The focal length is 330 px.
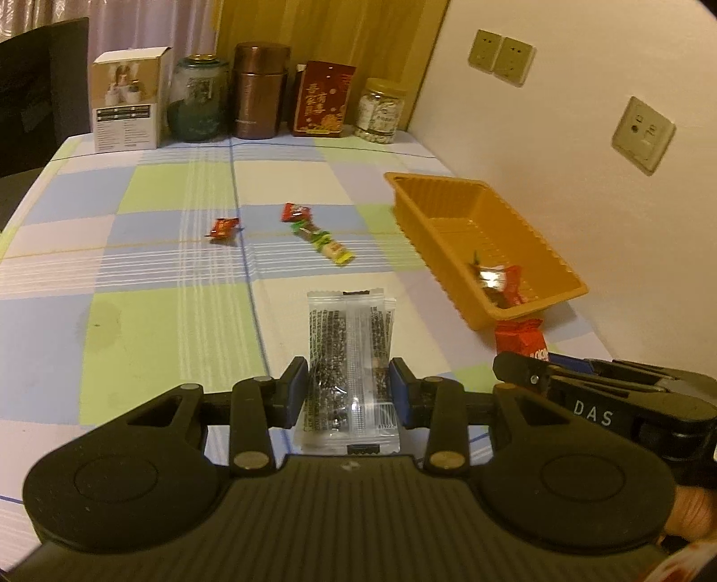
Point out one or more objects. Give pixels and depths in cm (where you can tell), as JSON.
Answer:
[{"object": "plastic jar", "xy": [381, 110], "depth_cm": 65.4}, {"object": "orange tray", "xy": [553, 258], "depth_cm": 41.6}, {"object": "small red candy", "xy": [223, 227], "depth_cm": 37.7}, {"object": "white box", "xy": [128, 101], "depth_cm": 42.3}, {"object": "dark chair", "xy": [41, 90]}, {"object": "brown canister", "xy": [260, 90], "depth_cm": 53.9}]

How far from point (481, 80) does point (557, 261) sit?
41.7 cm

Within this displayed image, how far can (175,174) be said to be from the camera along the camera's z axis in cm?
46.5

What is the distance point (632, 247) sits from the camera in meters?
0.347

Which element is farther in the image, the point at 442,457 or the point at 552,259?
the point at 552,259

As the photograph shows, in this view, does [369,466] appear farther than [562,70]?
No

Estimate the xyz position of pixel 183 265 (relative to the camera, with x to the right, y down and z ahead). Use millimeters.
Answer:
(-183, -20, 340)

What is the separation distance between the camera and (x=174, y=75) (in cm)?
46.1

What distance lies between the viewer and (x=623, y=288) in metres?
0.367

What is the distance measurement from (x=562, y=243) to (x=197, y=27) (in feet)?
4.904

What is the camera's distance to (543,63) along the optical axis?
41.5 centimetres

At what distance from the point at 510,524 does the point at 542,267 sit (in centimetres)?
47.2

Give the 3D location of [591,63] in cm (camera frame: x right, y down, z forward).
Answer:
(38.1, -34.6, 33.2)

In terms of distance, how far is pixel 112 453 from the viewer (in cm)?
5.1

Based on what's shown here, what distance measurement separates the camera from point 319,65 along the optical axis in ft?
1.772

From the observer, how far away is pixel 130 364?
9.59 inches

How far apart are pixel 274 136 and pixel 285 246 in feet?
1.154

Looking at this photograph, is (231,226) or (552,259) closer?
(231,226)
